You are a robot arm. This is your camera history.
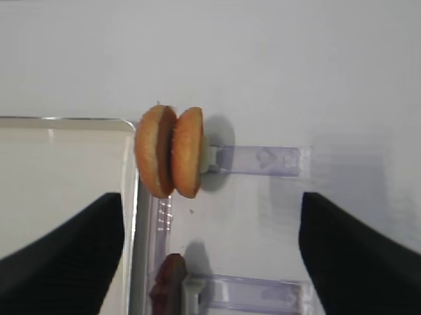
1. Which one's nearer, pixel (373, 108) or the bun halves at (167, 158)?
The bun halves at (167, 158)
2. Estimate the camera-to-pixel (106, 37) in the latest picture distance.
42.4 centimeters
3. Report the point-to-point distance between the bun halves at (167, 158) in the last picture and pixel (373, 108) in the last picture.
23.8 centimeters
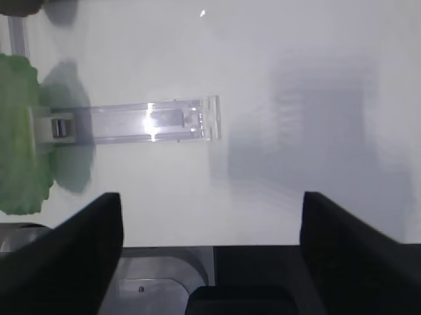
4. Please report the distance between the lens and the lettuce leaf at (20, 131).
23.1 centimeters
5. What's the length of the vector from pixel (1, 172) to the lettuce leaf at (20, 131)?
3.5 centimeters
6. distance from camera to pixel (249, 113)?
27.4 centimeters
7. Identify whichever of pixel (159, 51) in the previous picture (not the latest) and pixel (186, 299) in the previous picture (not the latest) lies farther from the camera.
Pixel (159, 51) in the previous picture (not the latest)
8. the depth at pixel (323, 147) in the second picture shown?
27.3 centimeters
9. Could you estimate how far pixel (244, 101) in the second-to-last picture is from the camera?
38.5 centimeters
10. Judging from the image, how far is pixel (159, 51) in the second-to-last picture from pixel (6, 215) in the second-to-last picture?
28.5 centimeters
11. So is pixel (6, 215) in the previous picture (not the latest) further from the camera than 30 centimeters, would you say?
Yes
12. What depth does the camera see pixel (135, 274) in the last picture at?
30.7 centimeters
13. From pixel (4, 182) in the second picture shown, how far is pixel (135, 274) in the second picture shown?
15.1 centimeters
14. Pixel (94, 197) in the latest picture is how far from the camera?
29.3 centimeters
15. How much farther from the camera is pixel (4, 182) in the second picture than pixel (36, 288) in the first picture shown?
14.7 centimeters
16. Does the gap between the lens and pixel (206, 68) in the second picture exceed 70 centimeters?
No
